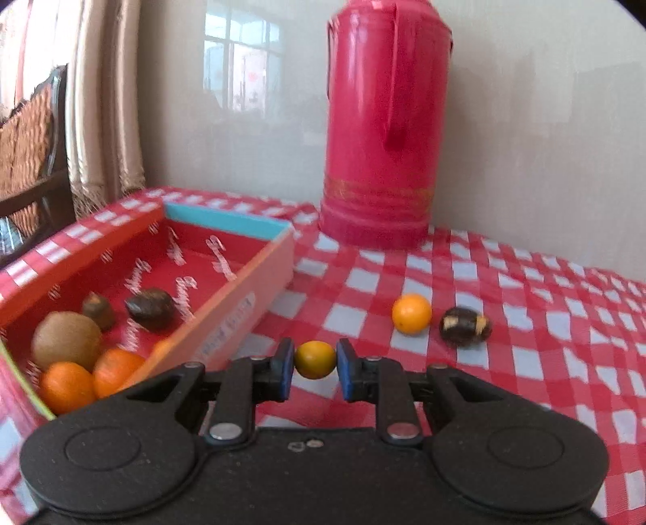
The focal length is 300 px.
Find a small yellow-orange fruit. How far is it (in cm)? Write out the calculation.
Location: (314, 358)
Edge pixels: (315, 340), (315, 379)
Size in pixels = 379 - 340 = 39 px
Real size ≈ 1.7 cm
Depth = focal length · real size / size in pixels = 300 · 1.7 / 39 = 13.1 cm
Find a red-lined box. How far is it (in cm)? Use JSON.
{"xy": [242, 318], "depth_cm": 21.0}
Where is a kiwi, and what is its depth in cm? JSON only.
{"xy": [66, 341], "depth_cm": 14.8}
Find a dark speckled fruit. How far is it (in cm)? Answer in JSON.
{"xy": [465, 327], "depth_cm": 20.5}
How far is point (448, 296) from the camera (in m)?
0.282
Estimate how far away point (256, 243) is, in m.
0.292
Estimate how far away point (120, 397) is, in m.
0.062
